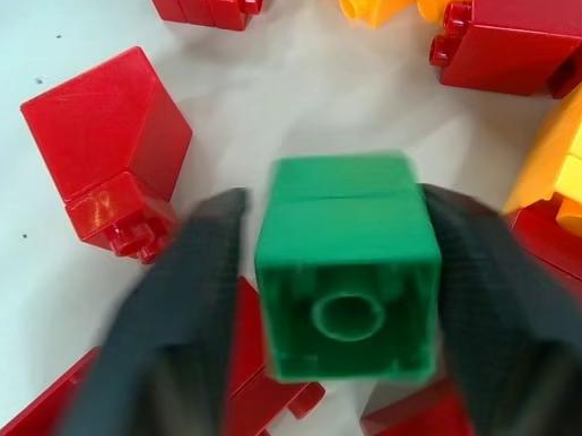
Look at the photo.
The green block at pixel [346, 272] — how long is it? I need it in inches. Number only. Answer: 2
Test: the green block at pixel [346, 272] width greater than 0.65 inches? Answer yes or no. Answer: Yes.
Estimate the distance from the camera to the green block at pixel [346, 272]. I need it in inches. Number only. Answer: 3
